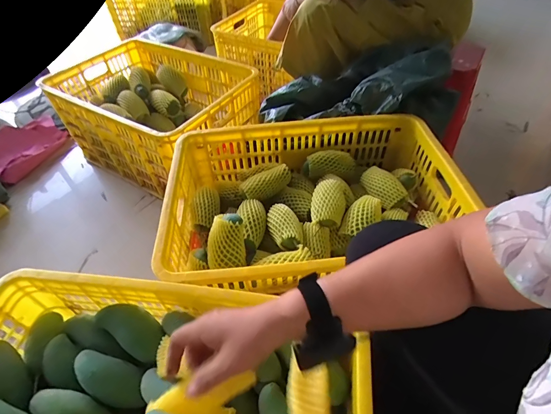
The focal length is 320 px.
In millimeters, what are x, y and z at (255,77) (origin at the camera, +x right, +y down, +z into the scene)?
(-64, -411, 1014)

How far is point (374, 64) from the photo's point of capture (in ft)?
3.23

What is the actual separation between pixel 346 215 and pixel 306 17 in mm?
595

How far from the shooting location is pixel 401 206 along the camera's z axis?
0.76 meters

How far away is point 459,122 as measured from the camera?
1.07 meters

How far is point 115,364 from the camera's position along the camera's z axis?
1.655 feet

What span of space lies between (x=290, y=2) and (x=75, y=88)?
839mm

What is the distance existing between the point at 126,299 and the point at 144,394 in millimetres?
154

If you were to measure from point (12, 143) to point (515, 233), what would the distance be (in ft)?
5.48

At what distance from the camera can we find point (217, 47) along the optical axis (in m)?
1.39

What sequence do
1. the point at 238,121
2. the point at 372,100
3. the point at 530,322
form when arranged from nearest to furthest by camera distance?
the point at 530,322, the point at 372,100, the point at 238,121

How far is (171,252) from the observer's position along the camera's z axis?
60.5 centimetres

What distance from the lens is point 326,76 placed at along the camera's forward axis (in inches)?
42.57

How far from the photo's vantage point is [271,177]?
781 millimetres

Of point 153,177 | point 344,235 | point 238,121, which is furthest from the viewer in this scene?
point 238,121

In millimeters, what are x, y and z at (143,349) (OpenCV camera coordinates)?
(-216, 234, 526)

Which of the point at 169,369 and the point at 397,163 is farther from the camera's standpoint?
the point at 397,163

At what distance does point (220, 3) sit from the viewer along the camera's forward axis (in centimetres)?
235.8

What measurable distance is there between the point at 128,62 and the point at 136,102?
0.27 m

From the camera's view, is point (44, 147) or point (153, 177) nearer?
point (153, 177)

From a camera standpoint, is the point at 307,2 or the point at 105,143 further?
the point at 105,143

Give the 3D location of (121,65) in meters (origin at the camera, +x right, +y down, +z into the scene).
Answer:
(-0.622, -0.572, 1.293)

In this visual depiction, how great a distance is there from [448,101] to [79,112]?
3.770 feet
